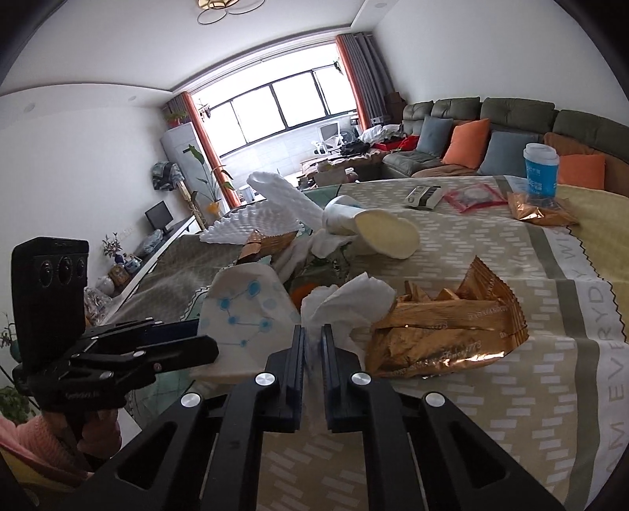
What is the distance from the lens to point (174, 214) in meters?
2.88

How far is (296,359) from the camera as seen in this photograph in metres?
0.09

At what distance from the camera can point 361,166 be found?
2.22 m

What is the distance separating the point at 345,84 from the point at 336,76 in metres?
0.26

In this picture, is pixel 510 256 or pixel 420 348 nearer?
pixel 420 348

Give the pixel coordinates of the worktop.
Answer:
(504, 409)

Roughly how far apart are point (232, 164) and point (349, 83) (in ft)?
9.42

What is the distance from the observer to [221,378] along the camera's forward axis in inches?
5.13

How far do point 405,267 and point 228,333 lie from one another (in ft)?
0.52

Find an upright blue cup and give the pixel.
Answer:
[541,168]

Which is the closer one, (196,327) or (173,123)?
(196,327)

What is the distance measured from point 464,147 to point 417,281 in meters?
1.73

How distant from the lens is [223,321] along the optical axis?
151 mm

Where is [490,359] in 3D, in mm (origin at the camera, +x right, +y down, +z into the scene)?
(97, 48, 96)

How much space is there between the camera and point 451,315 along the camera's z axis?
0.375 feet

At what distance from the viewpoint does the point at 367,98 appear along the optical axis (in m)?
2.87

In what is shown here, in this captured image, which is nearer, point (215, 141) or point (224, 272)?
point (224, 272)

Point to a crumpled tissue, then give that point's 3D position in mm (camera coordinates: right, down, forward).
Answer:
(346, 303), at (18, 16, 119)

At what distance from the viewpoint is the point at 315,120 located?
4.23m

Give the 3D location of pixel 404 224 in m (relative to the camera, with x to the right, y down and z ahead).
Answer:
(0.082, -0.041, 0.199)
